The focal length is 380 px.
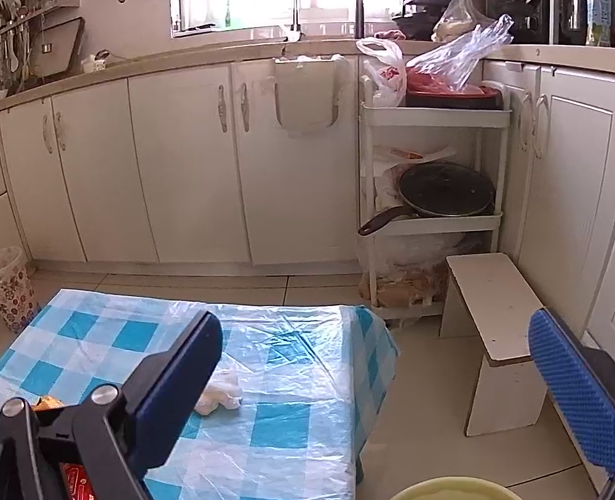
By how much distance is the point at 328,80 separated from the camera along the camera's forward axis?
86.5 centimetres

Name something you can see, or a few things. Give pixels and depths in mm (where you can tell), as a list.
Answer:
- small white stool (499, 325): 651 mm
- shelf trolley (437, 225): 908 mm
- flowered basket (8, 289)

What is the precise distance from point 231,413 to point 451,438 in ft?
1.893

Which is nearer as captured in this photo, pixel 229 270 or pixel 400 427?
pixel 400 427

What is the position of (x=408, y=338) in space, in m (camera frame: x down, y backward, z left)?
(0.254, -1.019, -0.276)

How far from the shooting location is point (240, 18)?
4.645ft

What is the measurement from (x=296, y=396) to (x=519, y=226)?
0.709 meters

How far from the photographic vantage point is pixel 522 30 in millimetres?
877

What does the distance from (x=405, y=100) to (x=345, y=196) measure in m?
0.376

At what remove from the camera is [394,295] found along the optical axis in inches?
39.46

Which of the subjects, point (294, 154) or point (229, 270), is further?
point (229, 270)

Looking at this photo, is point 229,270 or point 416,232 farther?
point 229,270

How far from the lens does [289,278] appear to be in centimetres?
133.0

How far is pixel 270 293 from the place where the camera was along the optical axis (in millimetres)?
1270

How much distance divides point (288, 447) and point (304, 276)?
1.018 meters

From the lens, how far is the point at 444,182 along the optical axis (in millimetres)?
966

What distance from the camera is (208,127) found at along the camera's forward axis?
107.7cm

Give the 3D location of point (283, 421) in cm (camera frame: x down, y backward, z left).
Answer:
(16.8, -34.6, 2.9)
